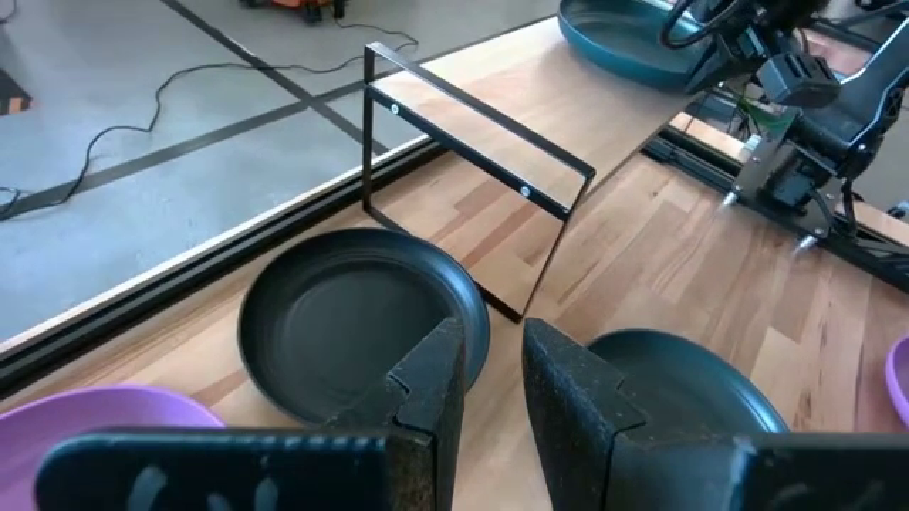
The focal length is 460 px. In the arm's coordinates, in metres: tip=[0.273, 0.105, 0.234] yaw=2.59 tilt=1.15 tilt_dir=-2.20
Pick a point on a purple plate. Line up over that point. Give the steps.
Purple plate: pixel (74, 412)
Spot straight below the gripper: below the image
Error right in the image ≈ -0.214 m
Error up in the image ≈ 0.069 m
Image right, in the arm's axes = (cos(yaw), sin(yaw)) = (cos(2.59), sin(2.59)) = (-0.852, 0.524)
Image up, in the arm's axes = (-sin(yaw), cos(yaw)) = (-0.524, -0.852)
Move = error right · image right + error up · image up = -0.214 · (-0.852, 0.524) + 0.069 · (-0.524, -0.852) = (0.146, -0.171) m
New position = tip + move = (0.273, 0.105) + (0.146, -0.171) = (0.419, -0.066) m
Length of the move = √(0.146² + (-0.171)²) = 0.225 m
Lined up before moving (within 0.02 m)? 0.225 ≥ 0.02, so no
